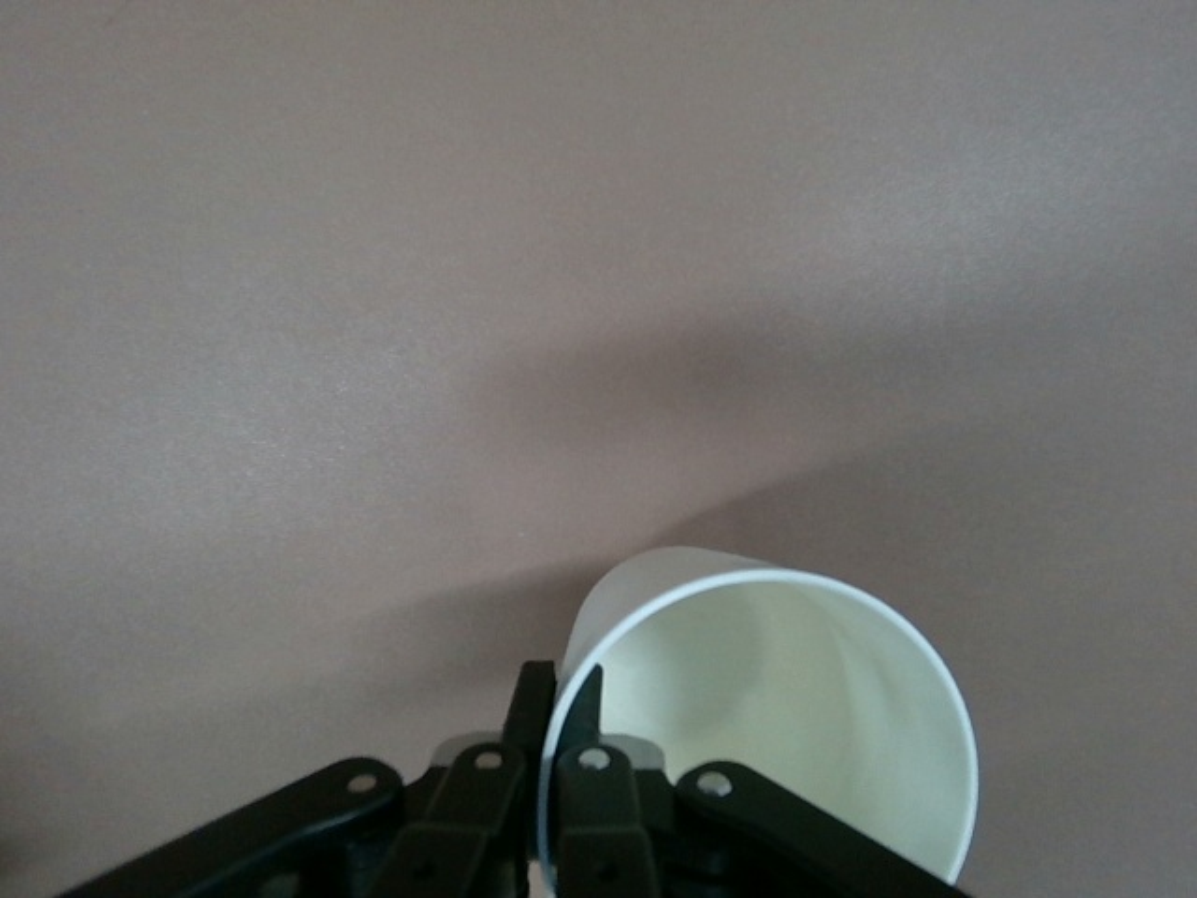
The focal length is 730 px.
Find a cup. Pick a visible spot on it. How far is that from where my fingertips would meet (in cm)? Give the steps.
Where the fingertips would meet: pixel (558, 731), depth ≈ 16.4 cm
Cup: pixel (771, 668), depth ≈ 19.0 cm
Forward = object depth - fingertip depth = 19.0 - 16.4 = 2.6 cm
Right of the fingertips ≈ 5.4 cm
Down from the fingertips ≈ -0.7 cm
Total distance = √(forward² + right² + down²) = √(2.6² + 5.4² + (-0.7)²) = 6.0 cm
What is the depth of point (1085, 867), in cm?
25.5
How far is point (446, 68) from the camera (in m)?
0.22
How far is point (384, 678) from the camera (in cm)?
23.3
